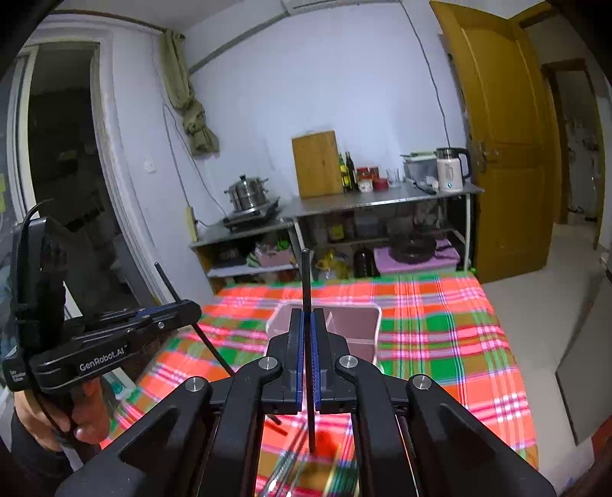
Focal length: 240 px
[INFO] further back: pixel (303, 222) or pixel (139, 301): pixel (139, 301)
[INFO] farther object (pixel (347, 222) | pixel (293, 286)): pixel (347, 222)
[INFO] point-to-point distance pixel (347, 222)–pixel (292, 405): 1.6 meters
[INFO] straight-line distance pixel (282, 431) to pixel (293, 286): 0.4 meters
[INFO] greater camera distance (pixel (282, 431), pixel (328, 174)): pixel (328, 174)
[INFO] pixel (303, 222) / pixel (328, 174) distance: 0.4 meters
